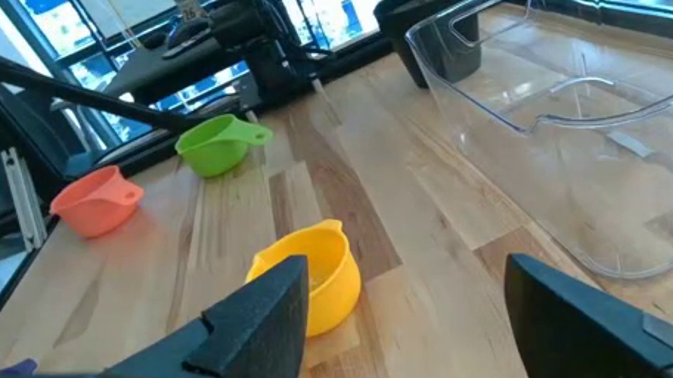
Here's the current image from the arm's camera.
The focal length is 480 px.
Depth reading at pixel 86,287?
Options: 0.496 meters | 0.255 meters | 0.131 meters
0.496 meters

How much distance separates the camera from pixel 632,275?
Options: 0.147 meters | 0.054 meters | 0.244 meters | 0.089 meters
0.244 meters

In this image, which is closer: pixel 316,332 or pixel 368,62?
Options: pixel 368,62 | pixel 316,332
pixel 316,332

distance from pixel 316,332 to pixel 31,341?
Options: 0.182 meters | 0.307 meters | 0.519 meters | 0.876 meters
0.307 meters

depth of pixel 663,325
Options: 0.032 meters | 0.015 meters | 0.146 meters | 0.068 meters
0.068 meters

